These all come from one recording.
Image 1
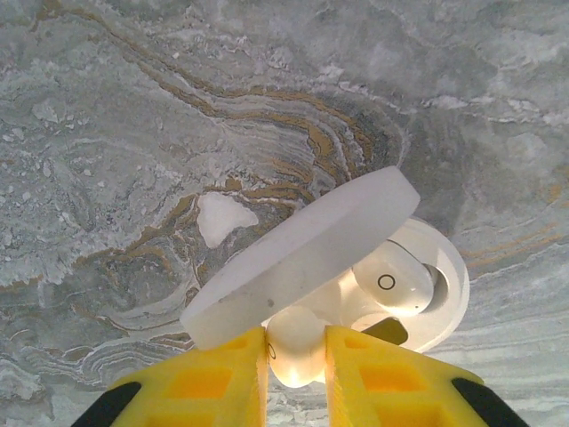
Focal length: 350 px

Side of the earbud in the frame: right.
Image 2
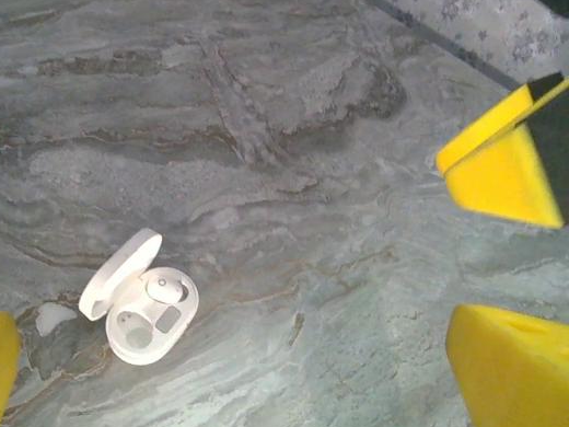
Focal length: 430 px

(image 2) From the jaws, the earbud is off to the left as seen in the photo.
